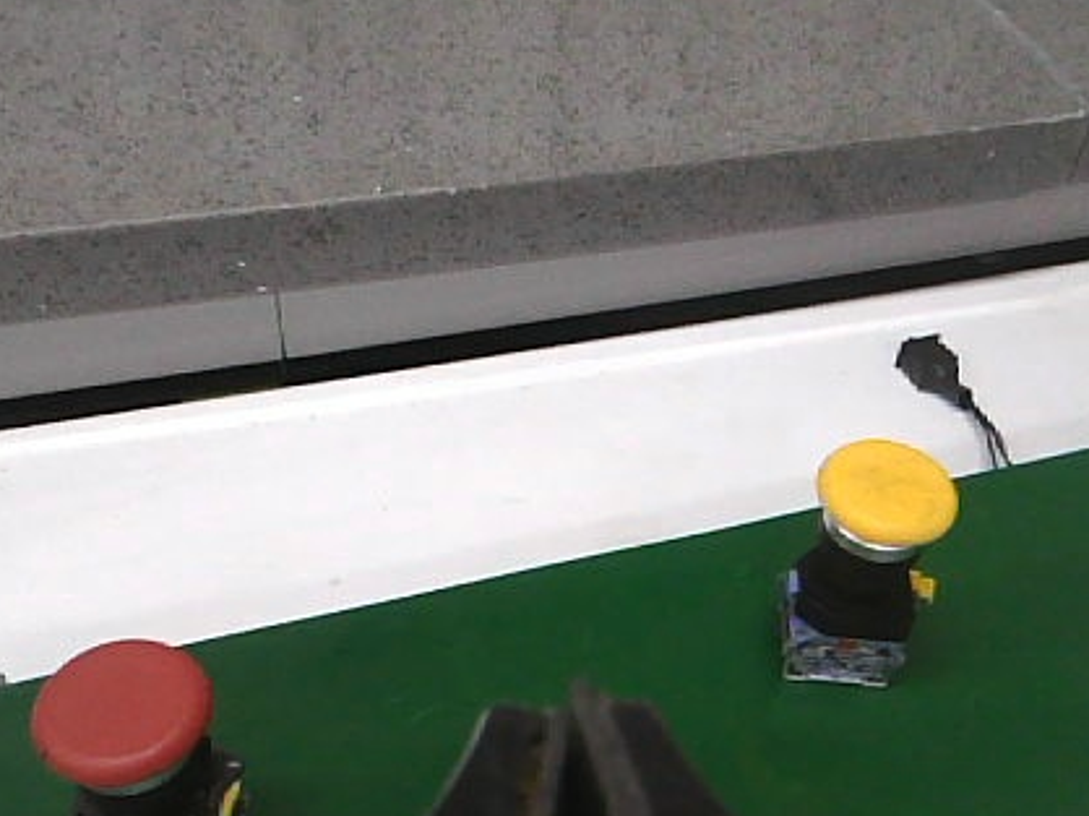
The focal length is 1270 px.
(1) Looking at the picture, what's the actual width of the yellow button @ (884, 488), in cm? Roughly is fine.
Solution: ~4 cm.
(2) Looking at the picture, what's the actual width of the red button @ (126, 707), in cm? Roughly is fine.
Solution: ~4 cm.
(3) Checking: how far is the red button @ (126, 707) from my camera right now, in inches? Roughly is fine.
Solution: ~11 in.
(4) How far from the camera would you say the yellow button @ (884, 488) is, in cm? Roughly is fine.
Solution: ~34 cm.
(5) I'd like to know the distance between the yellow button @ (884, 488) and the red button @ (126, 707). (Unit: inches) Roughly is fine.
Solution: ~8 in.
